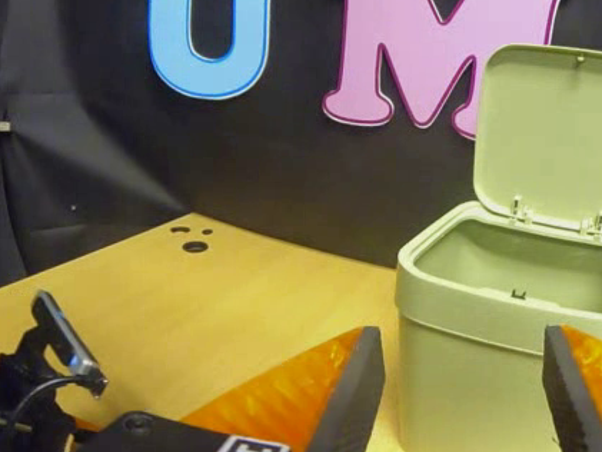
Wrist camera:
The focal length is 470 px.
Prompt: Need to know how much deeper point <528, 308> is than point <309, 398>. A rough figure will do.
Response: 14 centimeters

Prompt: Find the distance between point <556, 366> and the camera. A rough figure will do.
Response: 12 centimeters

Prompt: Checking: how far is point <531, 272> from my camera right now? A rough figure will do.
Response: 46 centimeters

